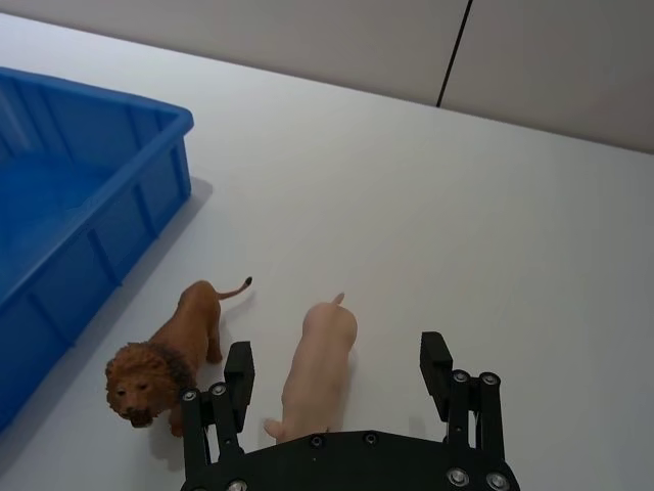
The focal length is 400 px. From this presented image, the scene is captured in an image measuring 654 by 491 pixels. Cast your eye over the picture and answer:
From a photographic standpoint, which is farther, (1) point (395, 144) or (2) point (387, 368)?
(1) point (395, 144)

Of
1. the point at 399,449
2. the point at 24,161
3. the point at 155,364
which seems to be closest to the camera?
the point at 399,449

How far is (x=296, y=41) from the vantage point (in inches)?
19.40

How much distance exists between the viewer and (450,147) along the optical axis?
0.430 meters

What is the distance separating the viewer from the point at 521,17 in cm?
41.6

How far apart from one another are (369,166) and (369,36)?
183 millimetres

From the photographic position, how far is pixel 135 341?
24.2 cm

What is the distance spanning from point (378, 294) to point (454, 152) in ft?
0.704

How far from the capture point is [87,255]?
227 millimetres

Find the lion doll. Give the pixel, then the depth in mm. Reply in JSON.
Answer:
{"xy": [172, 349], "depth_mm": 178}

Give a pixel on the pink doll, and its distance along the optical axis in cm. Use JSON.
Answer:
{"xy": [319, 369], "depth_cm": 19.4}

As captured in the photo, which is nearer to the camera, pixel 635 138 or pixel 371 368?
pixel 371 368

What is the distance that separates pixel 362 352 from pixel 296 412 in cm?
7.8

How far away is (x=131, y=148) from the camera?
1.078 feet

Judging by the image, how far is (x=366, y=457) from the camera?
0.346 ft

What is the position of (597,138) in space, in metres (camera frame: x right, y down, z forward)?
(0.326, -0.129, 0.478)

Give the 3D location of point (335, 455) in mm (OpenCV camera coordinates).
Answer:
(3, 56, 107)

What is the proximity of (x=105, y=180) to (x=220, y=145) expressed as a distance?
10.9 cm

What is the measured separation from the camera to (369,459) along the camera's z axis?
105 millimetres
